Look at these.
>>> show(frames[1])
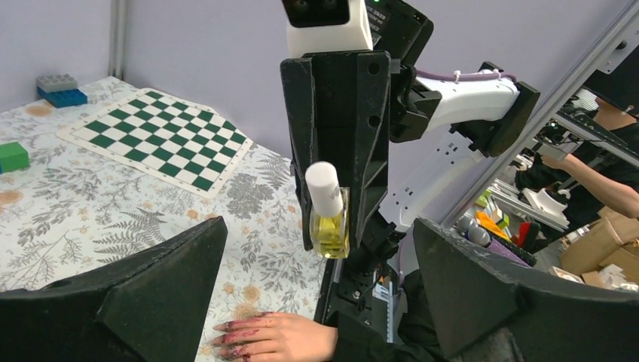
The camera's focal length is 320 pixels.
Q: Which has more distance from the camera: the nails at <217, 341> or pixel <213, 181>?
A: pixel <213, 181>
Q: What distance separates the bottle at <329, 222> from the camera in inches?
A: 7.0 inches
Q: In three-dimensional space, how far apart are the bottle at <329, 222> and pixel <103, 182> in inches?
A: 22.9 inches
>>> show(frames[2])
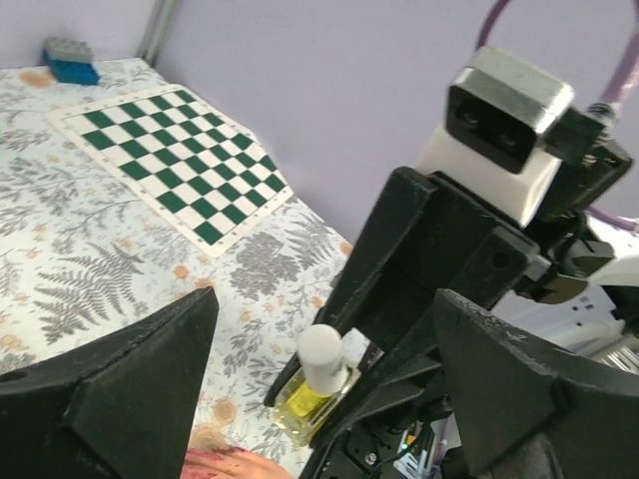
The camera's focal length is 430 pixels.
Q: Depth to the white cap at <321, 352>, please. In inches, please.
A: 5.9 inches
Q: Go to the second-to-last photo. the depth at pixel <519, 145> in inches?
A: 30.8 inches
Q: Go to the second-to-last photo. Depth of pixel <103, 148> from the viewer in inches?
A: 25.9 inches
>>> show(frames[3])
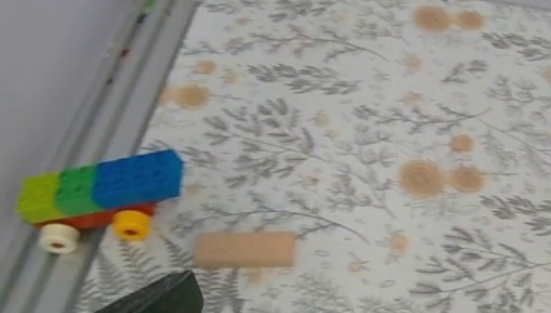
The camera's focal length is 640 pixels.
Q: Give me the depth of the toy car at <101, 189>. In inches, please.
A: 19.7 inches
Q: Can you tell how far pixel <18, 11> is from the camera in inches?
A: 21.6 inches
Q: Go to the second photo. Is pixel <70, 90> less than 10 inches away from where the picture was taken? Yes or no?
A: no
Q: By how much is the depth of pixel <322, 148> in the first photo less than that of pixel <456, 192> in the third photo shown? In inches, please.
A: 11.3 inches
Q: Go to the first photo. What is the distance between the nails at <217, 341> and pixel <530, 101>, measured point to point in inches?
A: 22.0 inches
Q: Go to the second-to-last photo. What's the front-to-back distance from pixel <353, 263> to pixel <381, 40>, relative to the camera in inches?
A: 20.7 inches
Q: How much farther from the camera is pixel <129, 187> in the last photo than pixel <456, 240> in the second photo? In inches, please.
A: 11.8 inches
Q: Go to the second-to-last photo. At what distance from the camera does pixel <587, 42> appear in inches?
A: 23.8 inches
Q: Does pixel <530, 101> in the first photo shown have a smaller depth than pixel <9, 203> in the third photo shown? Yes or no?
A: yes
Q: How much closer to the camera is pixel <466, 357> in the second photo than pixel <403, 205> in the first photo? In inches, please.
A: 18.7 inches
